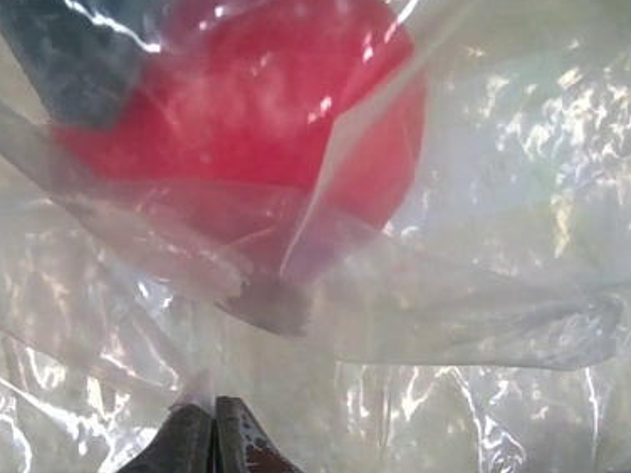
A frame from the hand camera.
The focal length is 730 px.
What's the camera's distance to the spot at pixel (606,153) (inches)? Roughly is fine. Leave out the unit.
Answer: 8
Would you say the spot at pixel (435,386) sits under 20 inches away from the camera? Reply YES or NO.
Answer: YES
For my depth test, please say which of the spot at pixel (323,173) and the spot at pixel (489,7) is the farther object.
Answer: spot at pixel (489,7)
So how far away from us is the spot at pixel (188,349) in this picture (inches)? Roughly is fine. Leave out the unit.
Answer: 7
